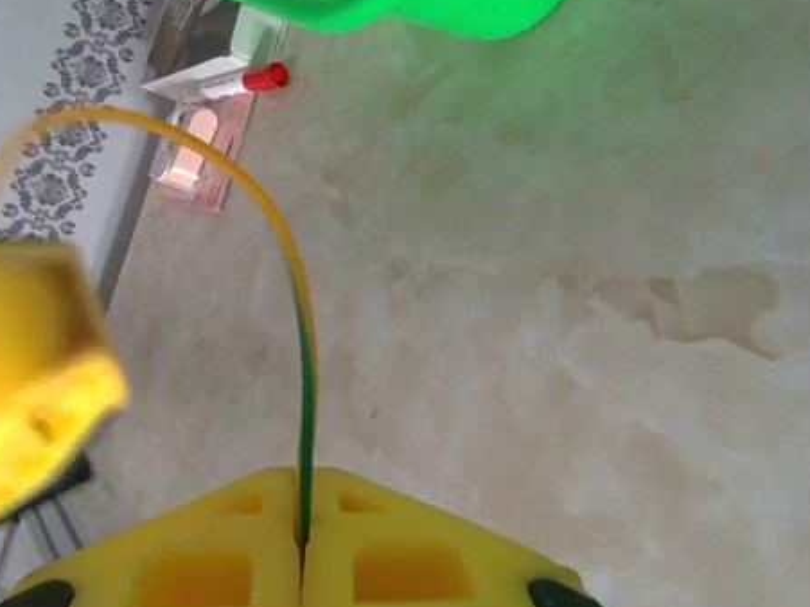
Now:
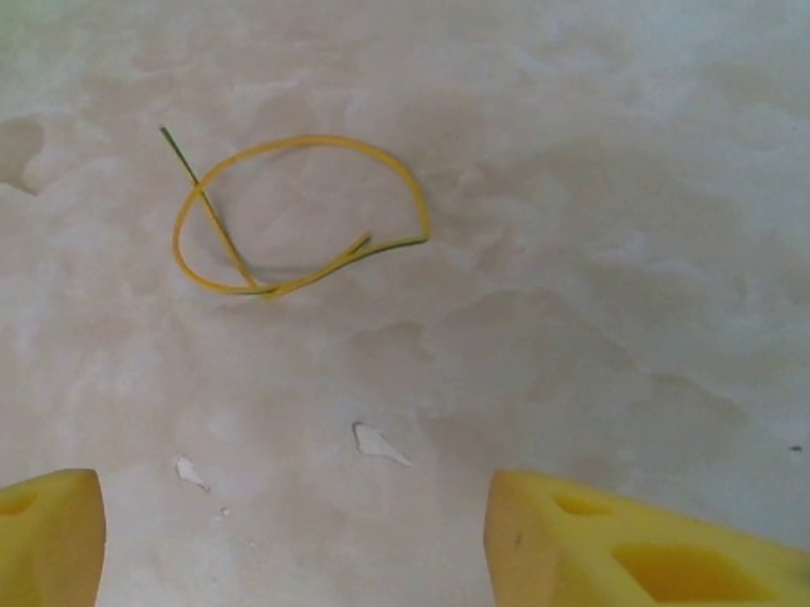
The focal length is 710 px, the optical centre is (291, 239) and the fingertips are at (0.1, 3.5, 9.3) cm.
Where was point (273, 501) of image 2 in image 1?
out of view
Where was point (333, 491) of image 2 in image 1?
out of view
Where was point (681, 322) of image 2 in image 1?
out of view
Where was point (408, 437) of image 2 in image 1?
out of view
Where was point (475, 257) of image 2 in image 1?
out of view
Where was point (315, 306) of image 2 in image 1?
out of view
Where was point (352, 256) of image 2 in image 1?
out of view
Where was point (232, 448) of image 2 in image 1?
out of view
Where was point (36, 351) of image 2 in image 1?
[792, 554]
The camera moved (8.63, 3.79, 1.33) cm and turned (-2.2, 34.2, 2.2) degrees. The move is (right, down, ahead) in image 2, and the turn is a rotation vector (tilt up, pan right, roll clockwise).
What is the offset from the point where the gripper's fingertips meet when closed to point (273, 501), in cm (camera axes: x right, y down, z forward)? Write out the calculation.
Match in image 1: out of view, so can't triangulate
Depth by eye: about 17.9 cm
Right of the camera = (x - centre x) * depth / focal length = (273 - 291) * 17.9 / 710 = -0.5 cm
Down from the camera = (y - centre y) * depth / focal length = (501 - 239) * 17.9 / 710 = 6.6 cm
From the fingertips = (right, down, depth) - fingertips = (-0.5, 6.6, 17.9) - (0.1, 3.5, 9.3) = (-0.6, 3.1, 8.6) cm
Between the fingers? no
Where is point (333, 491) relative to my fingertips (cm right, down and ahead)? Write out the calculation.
Match in image 1: out of view, so can't triangulate
Depth by eye: about 17.4 cm
Right of the camera = (x - centre x) * depth / focal length = (333 - 291) * 17.4 / 710 = 1.0 cm
Down from the camera = (y - centre y) * depth / focal length = (491 - 239) * 17.4 / 710 = 6.2 cm
From the fingertips = (right, down, depth) - fingertips = (1.0, 6.2, 17.4) - (0.1, 3.5, 9.3) = (0.9, 2.7, 8.1) cm
Between the fingers? no
